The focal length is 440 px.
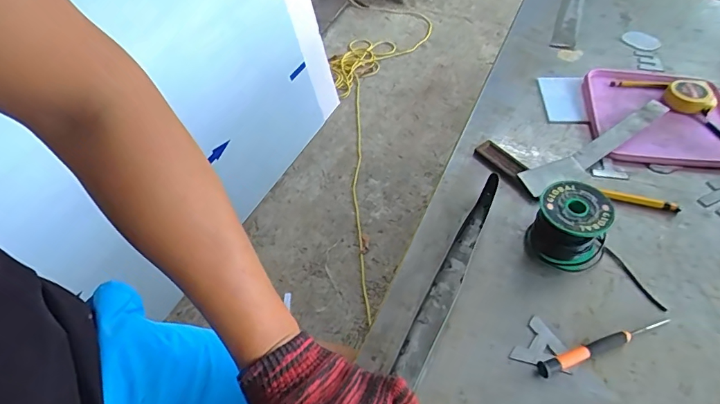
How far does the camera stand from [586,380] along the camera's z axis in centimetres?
40.2

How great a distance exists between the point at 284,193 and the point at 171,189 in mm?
1274

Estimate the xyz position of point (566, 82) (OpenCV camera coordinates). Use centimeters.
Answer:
(33.1, -19.1, 70.7)

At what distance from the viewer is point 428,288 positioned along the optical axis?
468 millimetres

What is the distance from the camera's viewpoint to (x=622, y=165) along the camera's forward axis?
574 millimetres

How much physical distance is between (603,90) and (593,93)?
0.02 m

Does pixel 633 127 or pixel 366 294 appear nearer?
pixel 633 127

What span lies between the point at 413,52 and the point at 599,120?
62.29 inches

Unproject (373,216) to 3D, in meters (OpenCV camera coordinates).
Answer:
(0.046, 0.051, 1.512)

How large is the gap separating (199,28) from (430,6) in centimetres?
128.9

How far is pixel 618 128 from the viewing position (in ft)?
2.02

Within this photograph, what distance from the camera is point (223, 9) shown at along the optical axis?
1.58m

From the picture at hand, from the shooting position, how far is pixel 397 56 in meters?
2.16

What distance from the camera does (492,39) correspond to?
226.8cm

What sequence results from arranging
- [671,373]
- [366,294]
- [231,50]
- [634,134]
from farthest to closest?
[231,50]
[366,294]
[634,134]
[671,373]

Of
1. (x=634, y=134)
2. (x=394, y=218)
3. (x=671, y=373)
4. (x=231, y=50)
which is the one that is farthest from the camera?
(x=231, y=50)

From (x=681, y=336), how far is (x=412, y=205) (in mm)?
1142

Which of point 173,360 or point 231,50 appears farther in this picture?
point 231,50

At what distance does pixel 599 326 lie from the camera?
432 millimetres

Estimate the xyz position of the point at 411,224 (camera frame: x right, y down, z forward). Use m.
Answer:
(0.172, 0.075, 1.474)

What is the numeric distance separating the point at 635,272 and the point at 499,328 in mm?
165

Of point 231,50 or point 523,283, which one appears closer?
point 523,283

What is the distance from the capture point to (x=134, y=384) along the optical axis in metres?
0.40
